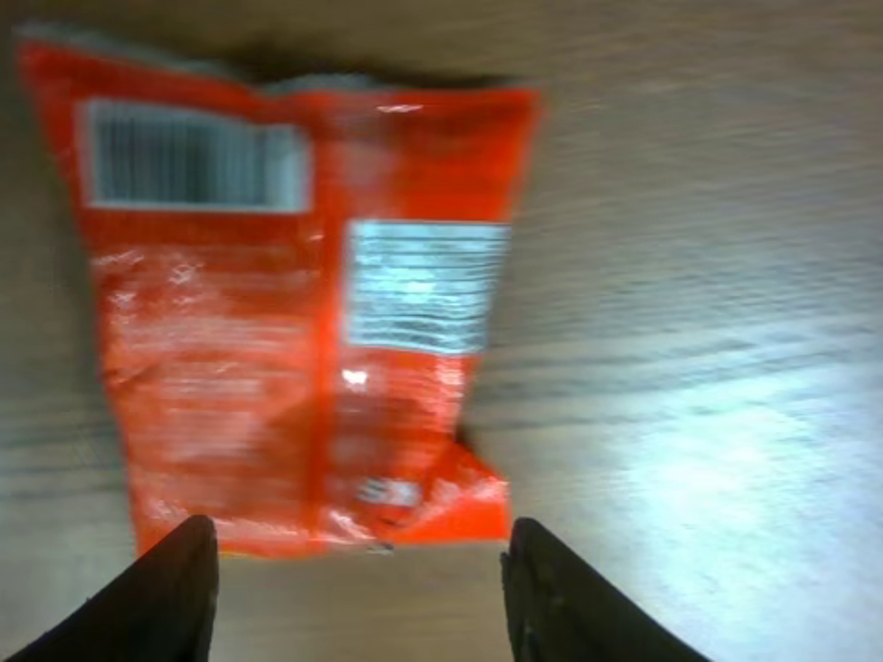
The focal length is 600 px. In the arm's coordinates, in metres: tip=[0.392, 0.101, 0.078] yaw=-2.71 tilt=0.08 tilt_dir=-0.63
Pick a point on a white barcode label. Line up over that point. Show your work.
White barcode label: pixel (173, 157)
Going straight down, the gripper lands at: (369, 379)
Gap right in the picture ≈ -0.045 m
Gap up in the picture ≈ 0.055 m
Picture right, in the arm's axes = (cos(yaw), sin(yaw)) = (cos(-2.71), sin(-2.71)) = (-0.908, -0.418)
Picture up, in the arm's axes = (-sin(yaw), cos(yaw)) = (0.418, -0.908)
Move = gap right * picture right + gap up * picture up = -0.045 * (-0.908, -0.418) + 0.055 * (0.418, -0.908) = (0.064, -0.031) m
Goal = tip + move = (0.392, 0.101) + (0.064, -0.031) = (0.456, 0.070) m
Distance to move = sqrt(0.064^2 + (-0.031)^2) = 0.071 m
Lined up already (within 0.02 m)? 0.071 >= 0.02, so no
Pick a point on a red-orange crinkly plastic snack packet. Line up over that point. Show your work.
Red-orange crinkly plastic snack packet: pixel (293, 203)
Going straight down, the gripper lands at: (369, 379)
Gap right in the picture ≈ -0.018 m
Gap up in the picture ≈ 0.045 m
Picture right, in the arm's axes = (cos(yaw), sin(yaw)) = (cos(-2.71), sin(-2.71)) = (-0.908, -0.418)
Picture up, in the arm's axes = (-sin(yaw), cos(yaw)) = (0.418, -0.908)
Move = gap right * picture right + gap up * picture up = -0.018 * (-0.908, -0.418) + 0.045 * (0.418, -0.908) = (0.035, -0.033) m
Goal = tip + move = (0.392, 0.101) + (0.035, -0.033) = (0.427, 0.068) m
Distance to move = sqrt(0.035^2 + (-0.033)^2) = 0.048 m
Lined up already (within 0.02 m)? 0.048 >= 0.02, so no
